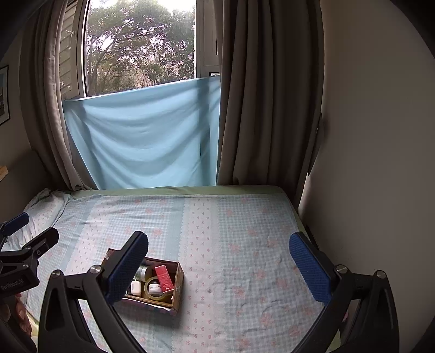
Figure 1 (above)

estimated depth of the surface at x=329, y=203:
738 millimeters
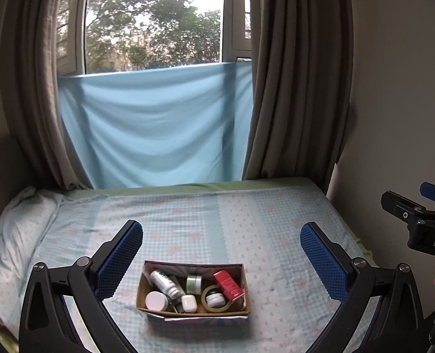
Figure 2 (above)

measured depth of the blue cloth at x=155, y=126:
1041 millimeters
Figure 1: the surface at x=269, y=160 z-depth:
984 millimeters
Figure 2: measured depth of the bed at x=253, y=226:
780 millimeters
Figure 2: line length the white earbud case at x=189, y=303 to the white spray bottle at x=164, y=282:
100 millimeters
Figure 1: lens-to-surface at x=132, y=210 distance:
851 millimeters
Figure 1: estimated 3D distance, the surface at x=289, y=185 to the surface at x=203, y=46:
1035 millimeters
